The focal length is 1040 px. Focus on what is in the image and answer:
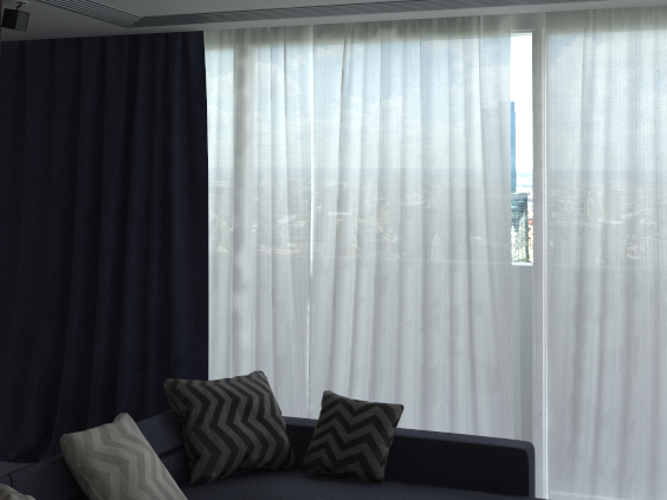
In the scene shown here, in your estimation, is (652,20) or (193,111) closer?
(652,20)

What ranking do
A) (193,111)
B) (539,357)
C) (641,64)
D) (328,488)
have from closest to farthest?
(328,488) → (641,64) → (539,357) → (193,111)

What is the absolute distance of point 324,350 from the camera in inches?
230

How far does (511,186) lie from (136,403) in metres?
2.50

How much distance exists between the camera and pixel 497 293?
17.9 feet

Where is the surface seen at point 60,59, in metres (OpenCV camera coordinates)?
(-1.66, -1.15, 6.22)

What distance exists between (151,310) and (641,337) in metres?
2.68

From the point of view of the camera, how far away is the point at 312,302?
5816 millimetres

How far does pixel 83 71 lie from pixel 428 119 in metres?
2.14

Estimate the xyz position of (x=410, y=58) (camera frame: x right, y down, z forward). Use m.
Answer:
(0.42, -1.04, 5.60)

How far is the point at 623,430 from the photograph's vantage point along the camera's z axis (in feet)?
17.1

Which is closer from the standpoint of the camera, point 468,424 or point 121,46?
point 468,424

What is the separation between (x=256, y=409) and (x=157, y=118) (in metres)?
1.93

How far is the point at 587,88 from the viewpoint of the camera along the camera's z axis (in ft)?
17.0

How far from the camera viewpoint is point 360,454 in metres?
4.87

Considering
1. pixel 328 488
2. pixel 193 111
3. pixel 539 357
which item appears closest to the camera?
pixel 328 488

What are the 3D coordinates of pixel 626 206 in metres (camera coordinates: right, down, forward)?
(1.43, -0.22, 5.17)

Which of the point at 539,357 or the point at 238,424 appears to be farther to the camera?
the point at 539,357

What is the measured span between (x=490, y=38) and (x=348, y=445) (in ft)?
7.19

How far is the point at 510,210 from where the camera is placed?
17.8 feet

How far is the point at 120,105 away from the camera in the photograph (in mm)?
6086

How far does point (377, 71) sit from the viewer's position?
568 cm

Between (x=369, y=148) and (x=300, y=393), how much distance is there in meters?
1.40
